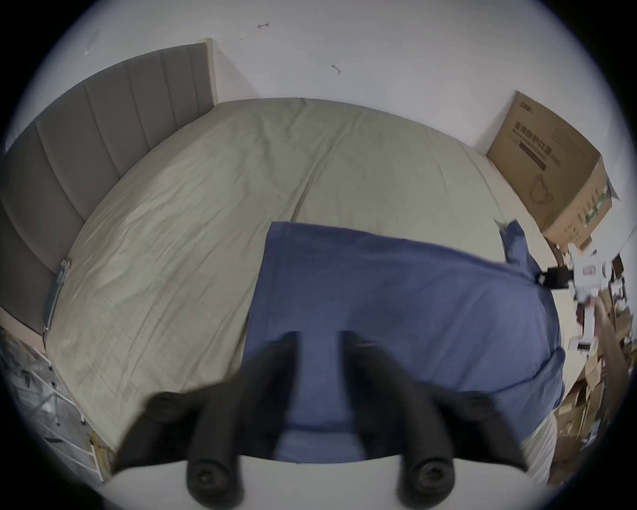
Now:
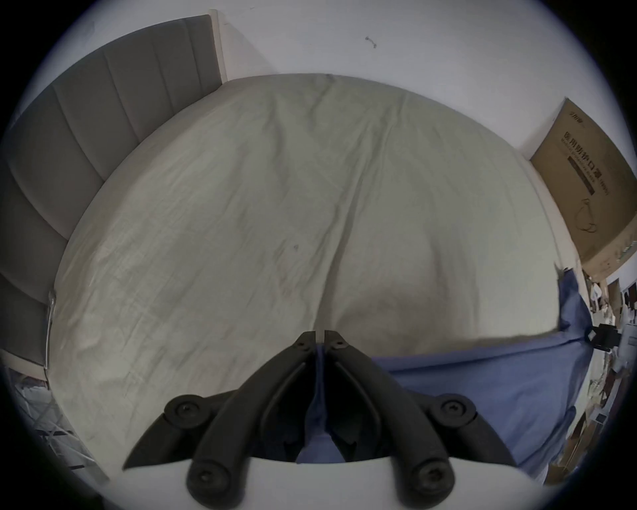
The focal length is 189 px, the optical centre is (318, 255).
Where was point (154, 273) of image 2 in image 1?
[186, 217]
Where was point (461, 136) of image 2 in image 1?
[405, 138]
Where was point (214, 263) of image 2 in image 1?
[230, 207]
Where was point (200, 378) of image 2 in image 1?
[216, 265]
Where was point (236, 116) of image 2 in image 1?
[233, 132]
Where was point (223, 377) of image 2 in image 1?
[233, 261]
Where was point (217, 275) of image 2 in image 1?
[233, 212]
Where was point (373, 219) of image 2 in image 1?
[323, 184]
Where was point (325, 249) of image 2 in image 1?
[295, 197]
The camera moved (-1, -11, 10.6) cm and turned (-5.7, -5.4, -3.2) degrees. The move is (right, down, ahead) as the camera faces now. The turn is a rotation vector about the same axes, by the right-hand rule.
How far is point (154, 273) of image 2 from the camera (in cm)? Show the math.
Same point in image 1: (186, 217)
Lens distortion: too large to triangulate
Estimated depth ≈ 14.0 cm
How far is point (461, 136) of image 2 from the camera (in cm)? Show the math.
Same point in image 1: (405, 138)
Lens distortion: too large to triangulate
Estimated depth ≈ 31.0 cm
